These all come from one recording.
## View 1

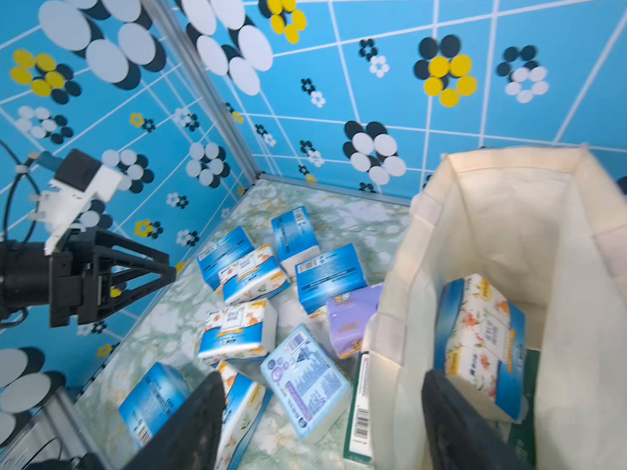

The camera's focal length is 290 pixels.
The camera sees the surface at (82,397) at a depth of 63.2 cm.
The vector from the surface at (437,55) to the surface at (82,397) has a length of 94.3 cm.
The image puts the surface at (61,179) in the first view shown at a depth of 27.0 cm.
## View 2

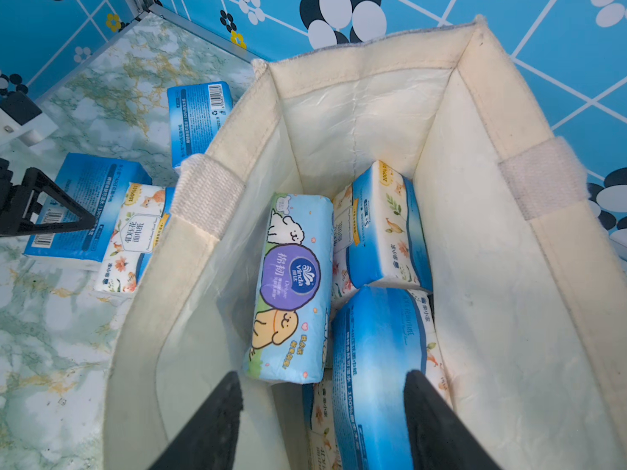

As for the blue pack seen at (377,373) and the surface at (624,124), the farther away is the surface at (624,124).
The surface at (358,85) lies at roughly 18.7 cm from the camera.
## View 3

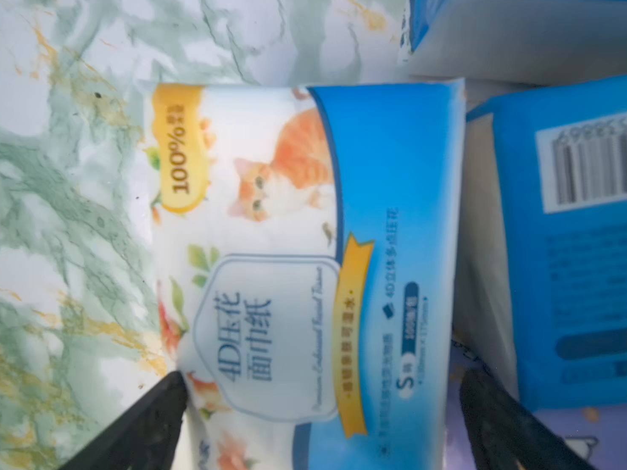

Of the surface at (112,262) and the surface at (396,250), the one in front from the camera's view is the surface at (396,250).
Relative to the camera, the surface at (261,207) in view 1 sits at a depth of 84.0 cm.
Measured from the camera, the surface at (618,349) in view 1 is 20.7 cm away.
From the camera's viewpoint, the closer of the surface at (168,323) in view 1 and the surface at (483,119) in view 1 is the surface at (483,119) in view 1.
